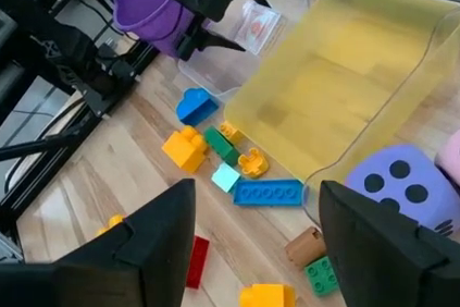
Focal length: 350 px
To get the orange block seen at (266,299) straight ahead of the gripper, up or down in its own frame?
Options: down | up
down

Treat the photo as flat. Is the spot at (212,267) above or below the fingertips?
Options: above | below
below

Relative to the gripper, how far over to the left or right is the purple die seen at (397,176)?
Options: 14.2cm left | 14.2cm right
14.2cm right

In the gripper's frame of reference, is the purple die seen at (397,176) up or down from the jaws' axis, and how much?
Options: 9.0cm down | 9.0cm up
9.0cm down

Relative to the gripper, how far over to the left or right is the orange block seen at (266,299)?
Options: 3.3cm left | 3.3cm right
3.3cm right

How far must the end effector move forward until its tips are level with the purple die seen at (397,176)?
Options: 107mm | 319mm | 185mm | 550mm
185mm

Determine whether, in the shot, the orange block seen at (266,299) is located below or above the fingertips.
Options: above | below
below

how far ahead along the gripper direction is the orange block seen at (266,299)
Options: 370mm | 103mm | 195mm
195mm

